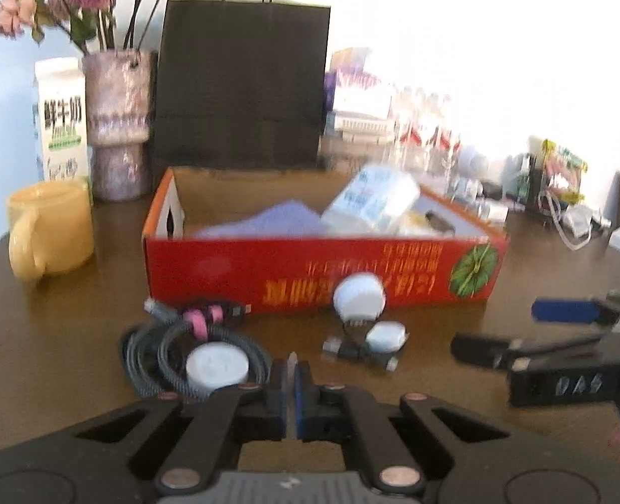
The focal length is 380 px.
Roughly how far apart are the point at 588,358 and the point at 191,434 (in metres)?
0.156

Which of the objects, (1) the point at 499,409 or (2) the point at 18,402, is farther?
(1) the point at 499,409

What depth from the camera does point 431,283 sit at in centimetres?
32.9

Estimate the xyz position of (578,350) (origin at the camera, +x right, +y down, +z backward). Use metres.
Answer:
(0.121, 0.041, -0.132)

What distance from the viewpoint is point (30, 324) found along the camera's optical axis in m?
0.243

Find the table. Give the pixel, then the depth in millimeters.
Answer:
(44,344), 226 millimeters

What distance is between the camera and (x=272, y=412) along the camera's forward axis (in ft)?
0.295

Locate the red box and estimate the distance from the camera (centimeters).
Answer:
[325, 264], 28.7 centimeters

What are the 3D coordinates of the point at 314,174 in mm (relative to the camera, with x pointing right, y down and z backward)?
(6, -103, -492)

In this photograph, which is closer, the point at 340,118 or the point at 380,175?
the point at 380,175

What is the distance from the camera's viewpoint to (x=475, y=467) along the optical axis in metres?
0.057

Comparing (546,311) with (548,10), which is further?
(548,10)

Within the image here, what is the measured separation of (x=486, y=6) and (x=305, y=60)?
504 mm

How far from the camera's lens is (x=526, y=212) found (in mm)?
785

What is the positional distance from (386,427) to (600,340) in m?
0.136

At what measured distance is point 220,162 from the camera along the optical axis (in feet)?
1.842

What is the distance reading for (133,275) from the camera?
33.6 centimetres

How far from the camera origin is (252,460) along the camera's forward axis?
17.3 centimetres

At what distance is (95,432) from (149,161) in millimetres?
576
